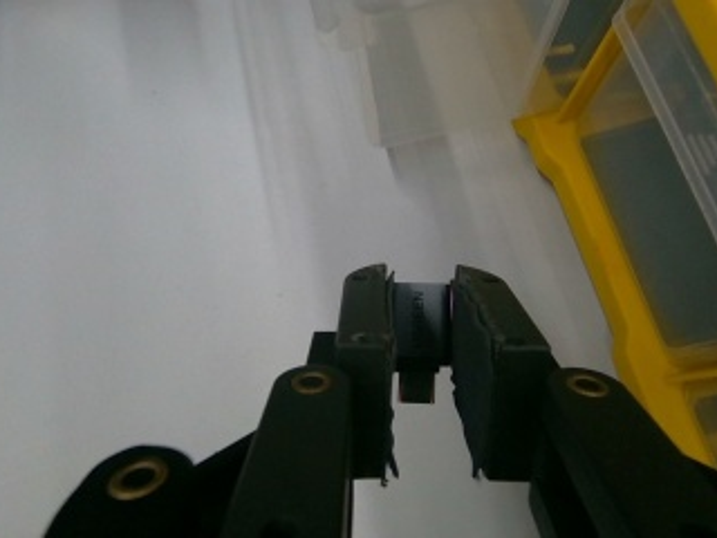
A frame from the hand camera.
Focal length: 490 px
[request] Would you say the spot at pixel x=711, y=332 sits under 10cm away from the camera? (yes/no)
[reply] no
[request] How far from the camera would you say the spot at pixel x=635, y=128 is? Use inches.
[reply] 7.2in
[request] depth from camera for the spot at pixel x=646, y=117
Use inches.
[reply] 6.8in
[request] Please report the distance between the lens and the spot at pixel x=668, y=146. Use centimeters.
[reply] 16.6cm
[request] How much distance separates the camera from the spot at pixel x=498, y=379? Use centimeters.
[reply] 7.0cm
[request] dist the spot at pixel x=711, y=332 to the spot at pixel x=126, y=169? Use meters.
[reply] 0.268m
